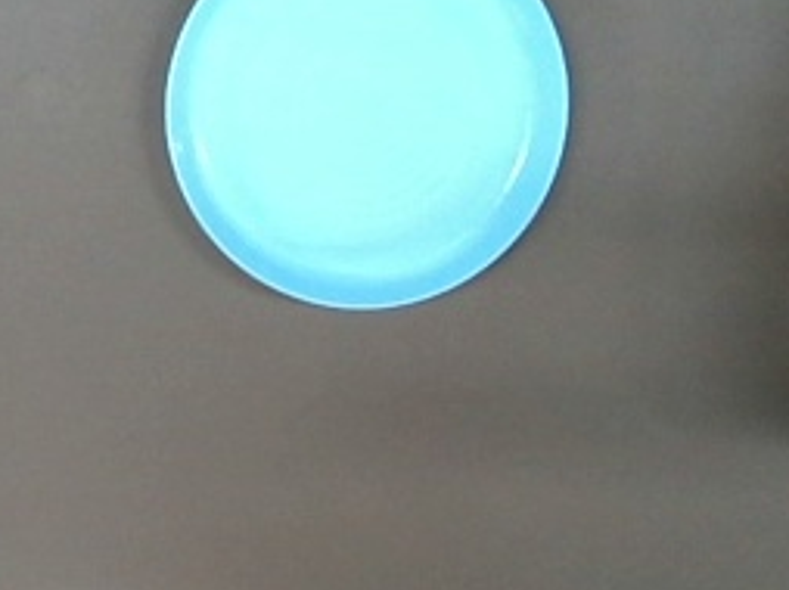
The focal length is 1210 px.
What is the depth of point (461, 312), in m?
0.592
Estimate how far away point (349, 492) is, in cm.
61.5
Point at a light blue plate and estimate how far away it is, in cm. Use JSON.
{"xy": [371, 66], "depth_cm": 56.2}
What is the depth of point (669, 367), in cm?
59.4
